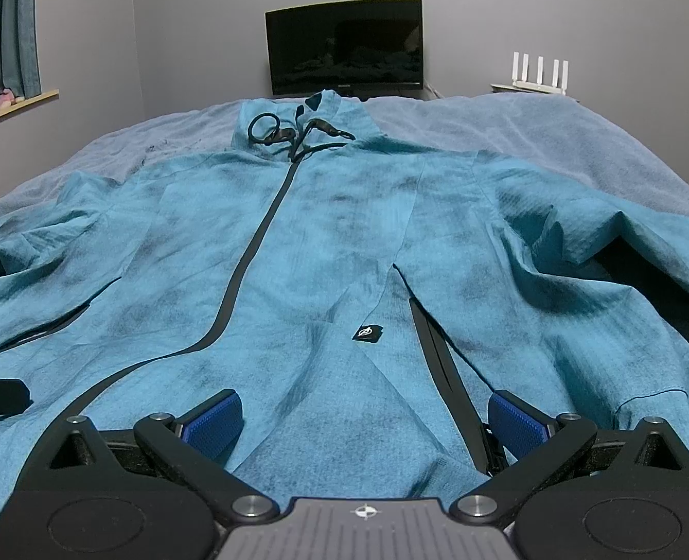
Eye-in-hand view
Answer this for the image: the surface at <379, 224> closer to the camera than the surface at <593, 310>? Reply YES or NO. -> NO
How far from the surface at <379, 224> is the pocket zip seen at <439, 354>? Answer in centimetres. -> 21.3 cm
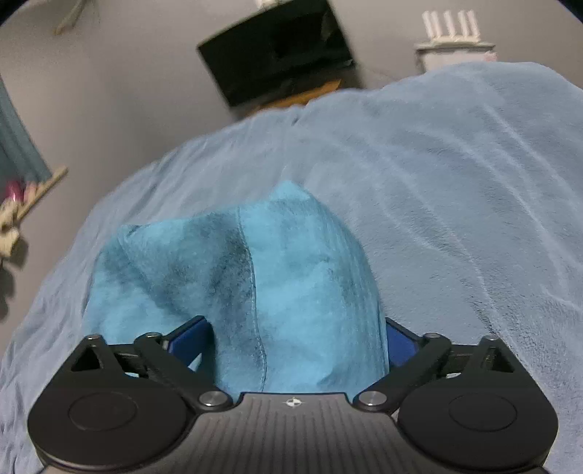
Answer this for the image: the surface at <418, 303> closer to the camera than the dark wall-mounted screen seen at <277, 51>? Reply YES or NO. -> YES
How far from the dark wall-mounted screen seen at <277, 51> is the blue blanket seen at <456, 175>? Answer in centimetres. -> 136.2 cm
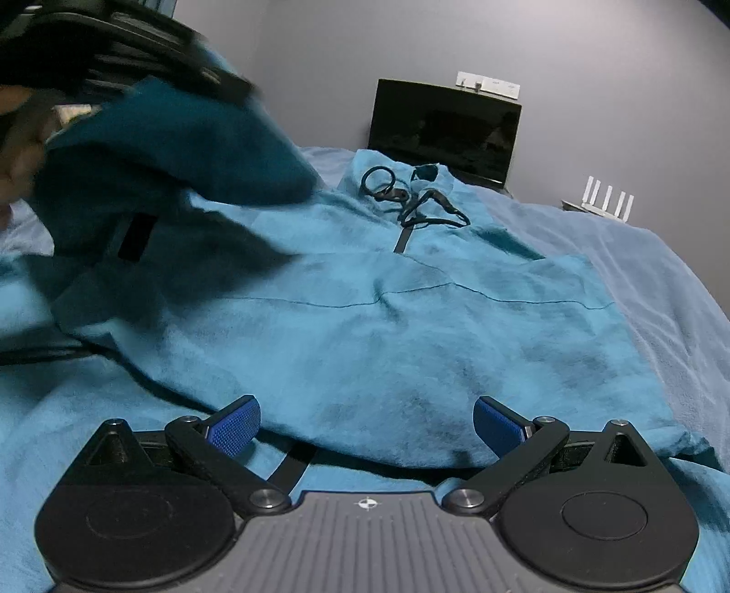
Answer this for the image: the surface at <603, 245> closer to the camera than the television seen at <445, 127>? Reply YES or NO. -> YES
How far from the surface at <444, 47> is the surface at <603, 245>? Answer in centimetres. -> 174.0 cm
